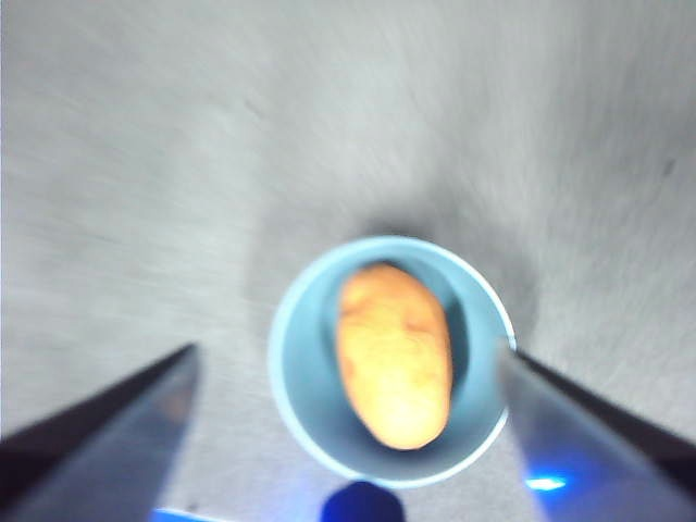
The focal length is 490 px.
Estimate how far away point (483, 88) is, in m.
0.300
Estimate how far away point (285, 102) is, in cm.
31.3
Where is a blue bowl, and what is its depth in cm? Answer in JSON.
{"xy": [309, 404], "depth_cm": 26.0}
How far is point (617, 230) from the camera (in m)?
0.287
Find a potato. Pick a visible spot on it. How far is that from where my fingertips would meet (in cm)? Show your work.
Where the fingertips would meet: pixel (356, 353), depth ≈ 13.4 cm
Potato: pixel (395, 356), depth ≈ 23.5 cm
Forward = object depth - fingertip depth = 23.5 - 13.4 = 10.1 cm
Right of the fingertips ≈ 1.9 cm
Down from the fingertips ≈ 2.1 cm
Total distance = sqrt(forward^2 + right^2 + down^2) = sqrt(10.1^2 + 1.9^2 + 2.1^2) = 10.5 cm
